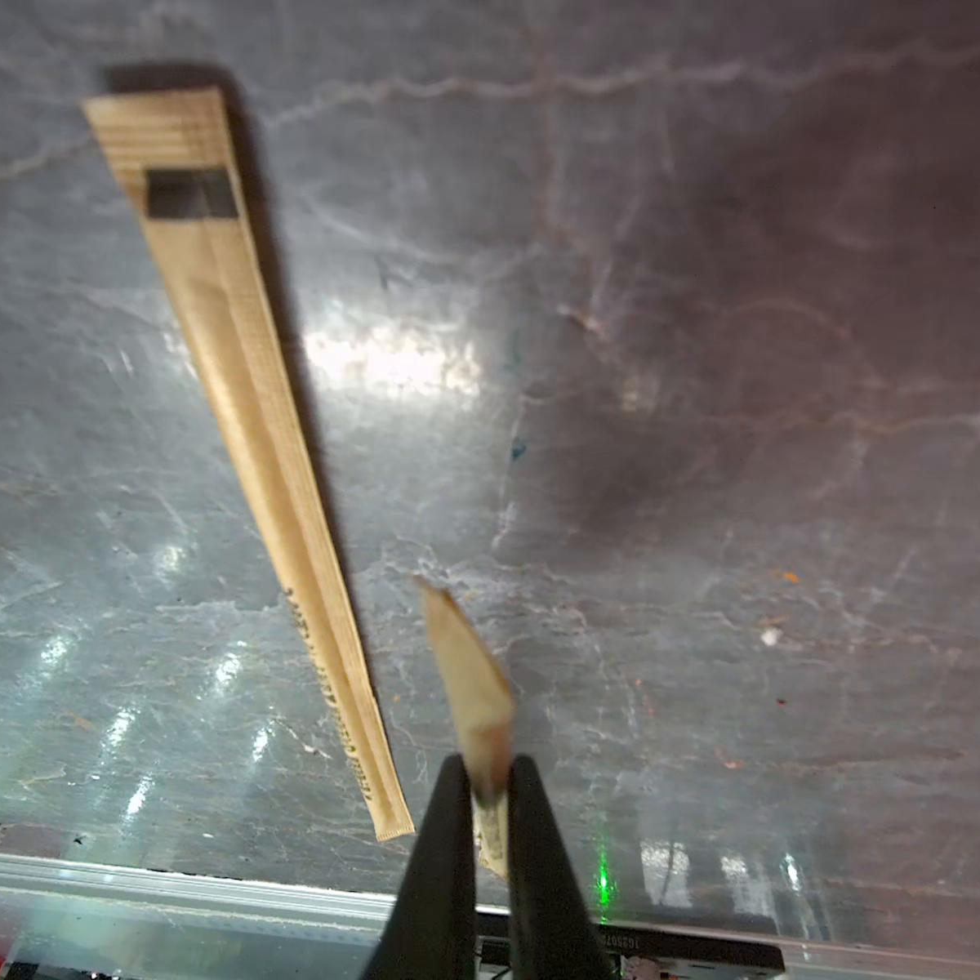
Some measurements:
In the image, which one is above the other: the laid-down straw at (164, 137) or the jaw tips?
The laid-down straw at (164, 137)
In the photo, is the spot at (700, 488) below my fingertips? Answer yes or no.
No
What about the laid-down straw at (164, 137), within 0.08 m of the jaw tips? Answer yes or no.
No
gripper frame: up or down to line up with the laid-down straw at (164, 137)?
Up
